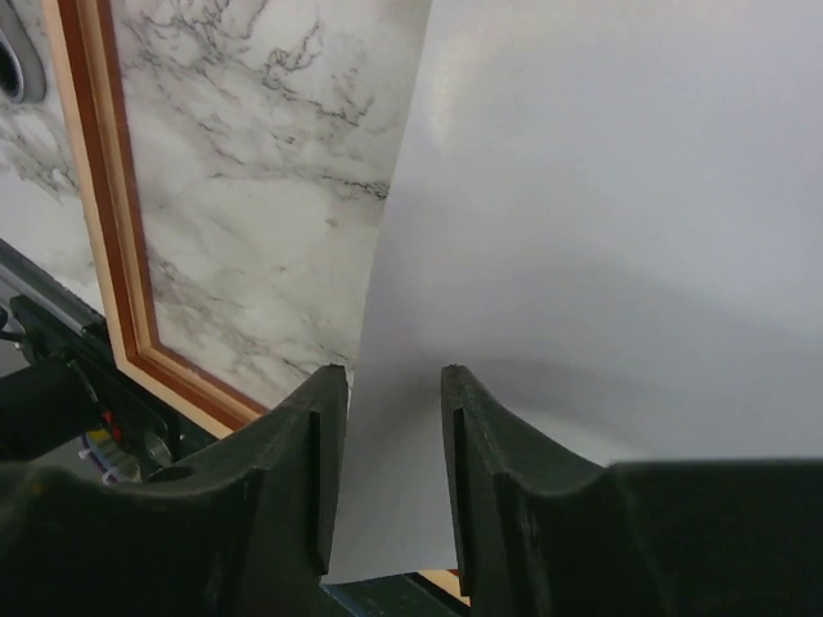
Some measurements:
State the lateral offset of the white sheet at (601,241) with respect to the gripper tips.
A. 5.9 centimeters left
B. 5.9 centimeters right
B
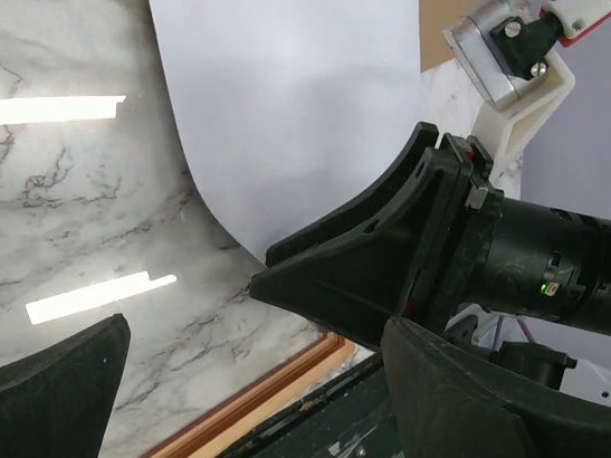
State the lateral offset of the white sheet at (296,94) with respect to the gripper tips.
A. 2.2 centimeters right
B. 2.2 centimeters left
A
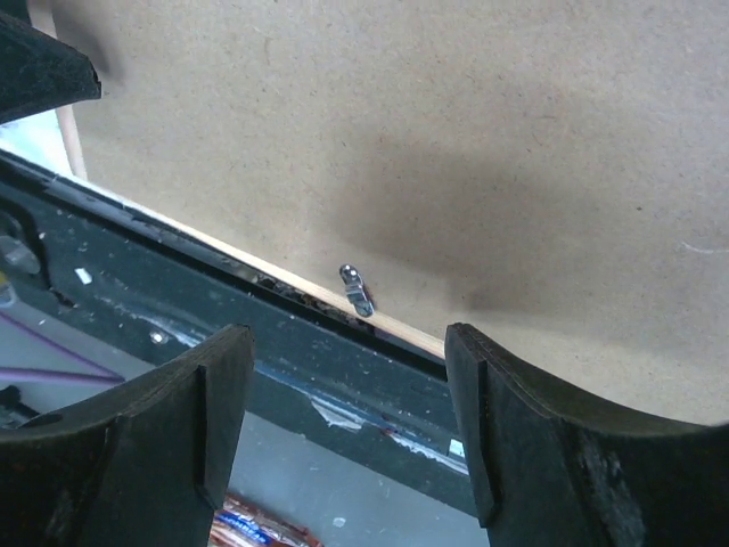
State the lateral offset of the small metal clip with respect to the gripper tips.
0.2 centimeters right
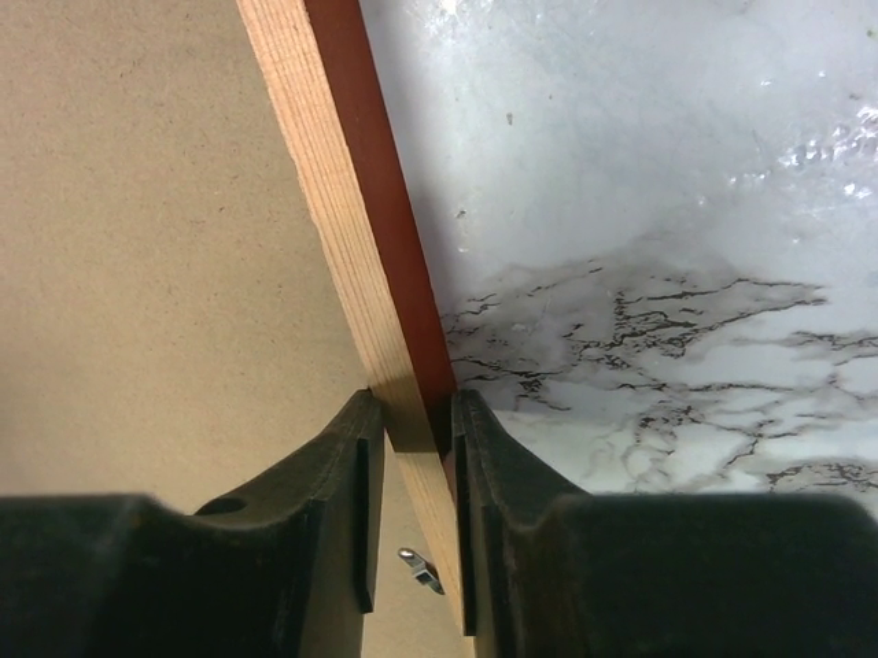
State the lateral offset of the small metal clip with respect to the gripper tips.
0.3 centimeters left
